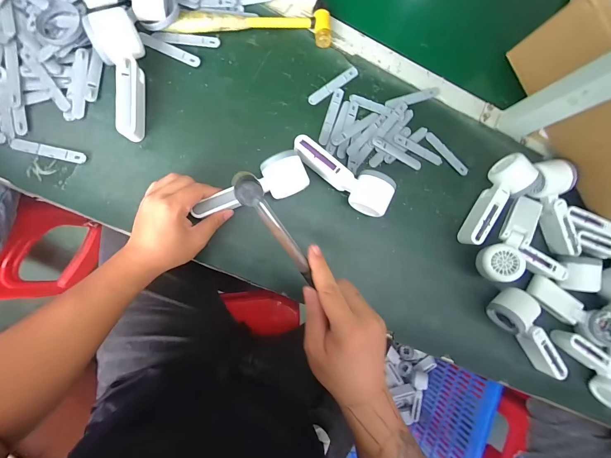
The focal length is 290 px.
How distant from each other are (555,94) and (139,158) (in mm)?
617

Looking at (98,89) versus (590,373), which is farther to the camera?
(590,373)

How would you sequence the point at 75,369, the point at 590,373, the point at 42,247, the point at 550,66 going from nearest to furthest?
the point at 75,369
the point at 550,66
the point at 590,373
the point at 42,247

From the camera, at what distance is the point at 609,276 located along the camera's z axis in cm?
51.6

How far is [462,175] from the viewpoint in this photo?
1.658 feet

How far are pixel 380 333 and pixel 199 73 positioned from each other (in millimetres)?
445

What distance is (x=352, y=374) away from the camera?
29.5 centimetres

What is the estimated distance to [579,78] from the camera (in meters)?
0.397

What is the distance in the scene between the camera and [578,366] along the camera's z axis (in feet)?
1.793

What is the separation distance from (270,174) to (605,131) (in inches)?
24.61

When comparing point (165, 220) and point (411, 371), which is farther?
point (411, 371)

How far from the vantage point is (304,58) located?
0.475 metres

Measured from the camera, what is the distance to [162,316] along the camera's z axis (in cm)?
48.5

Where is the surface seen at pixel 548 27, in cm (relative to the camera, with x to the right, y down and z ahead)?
(36.4, -30.2, 43.9)

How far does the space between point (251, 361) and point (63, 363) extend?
0.809 ft

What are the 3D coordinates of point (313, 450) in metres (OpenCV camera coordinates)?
(0.012, 0.325, 0.431)

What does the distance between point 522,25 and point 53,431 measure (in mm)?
1377

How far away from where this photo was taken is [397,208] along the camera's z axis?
19.40 inches

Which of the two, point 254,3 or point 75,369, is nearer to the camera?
point 75,369

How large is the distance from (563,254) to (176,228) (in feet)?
2.067

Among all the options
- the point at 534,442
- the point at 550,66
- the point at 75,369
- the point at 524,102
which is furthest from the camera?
the point at 534,442

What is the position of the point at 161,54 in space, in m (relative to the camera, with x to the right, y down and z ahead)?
(-0.214, -0.259, 0.435)

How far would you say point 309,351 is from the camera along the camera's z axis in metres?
0.306
